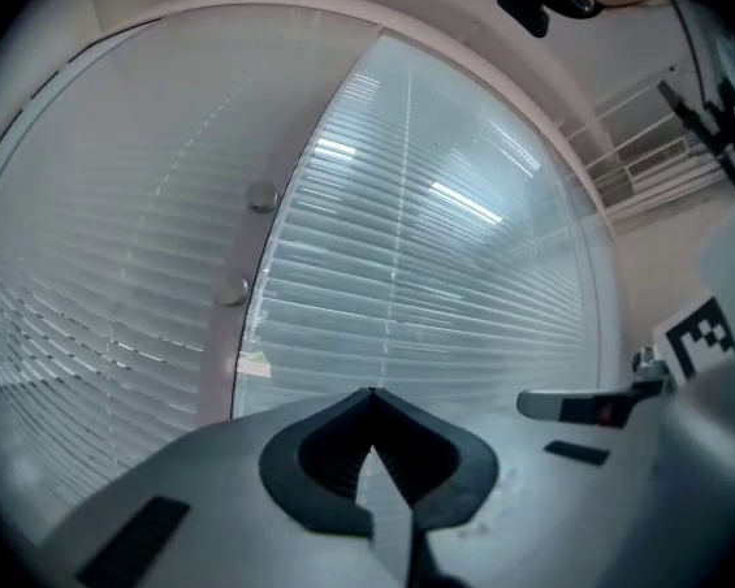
Camera-to-blinds located at x=445, y=281 range?
Answer:
Approximately 247 mm.
Camera-to-surface at x=216, y=206 range?
Answer:
Approximately 164 mm.
Camera-to-knobs located at x=263, y=195 range?
Answer:
Approximately 177 mm.
Camera-to-surface at x=488, y=163 range?
Answer:
Approximately 350 mm.
Camera-to-surface at x=509, y=215 range?
Answer:
Approximately 334 mm.
Camera-to-surface at x=256, y=286 range?
Answer:
Approximately 170 mm.
How far back from the lens is the surface at x=409, y=240?
Answer:
Approximately 241 mm.
